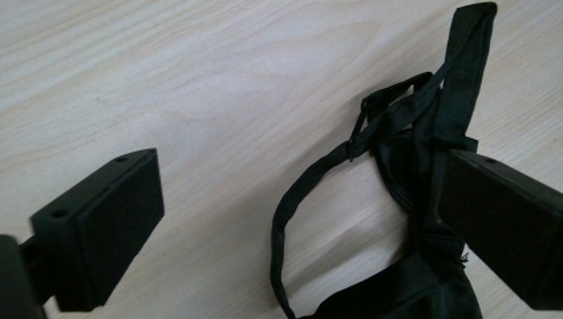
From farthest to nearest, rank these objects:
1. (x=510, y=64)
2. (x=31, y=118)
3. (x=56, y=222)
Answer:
(x=510, y=64)
(x=31, y=118)
(x=56, y=222)

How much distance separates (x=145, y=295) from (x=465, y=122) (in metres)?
0.164

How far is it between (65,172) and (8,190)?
0.081ft

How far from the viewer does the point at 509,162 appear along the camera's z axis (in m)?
0.154

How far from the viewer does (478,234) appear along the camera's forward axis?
7.9 cm

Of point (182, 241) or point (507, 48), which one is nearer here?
point (182, 241)

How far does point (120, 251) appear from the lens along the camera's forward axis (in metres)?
0.072

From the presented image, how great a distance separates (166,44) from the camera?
0.470 feet

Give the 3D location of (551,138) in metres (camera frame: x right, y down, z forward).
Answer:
(0.149, -0.012, 0.158)

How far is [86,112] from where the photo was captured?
0.136 m

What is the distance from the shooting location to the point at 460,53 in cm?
13.1

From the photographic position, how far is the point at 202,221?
0.136 metres

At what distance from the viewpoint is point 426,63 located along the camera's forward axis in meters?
0.156

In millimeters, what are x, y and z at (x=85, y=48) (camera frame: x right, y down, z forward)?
(-96, -54, 139)

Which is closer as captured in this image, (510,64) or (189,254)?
(189,254)

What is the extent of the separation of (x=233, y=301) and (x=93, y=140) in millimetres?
100

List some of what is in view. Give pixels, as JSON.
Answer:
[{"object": "bow tie", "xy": [424, 165]}]

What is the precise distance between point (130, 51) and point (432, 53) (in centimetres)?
15.8
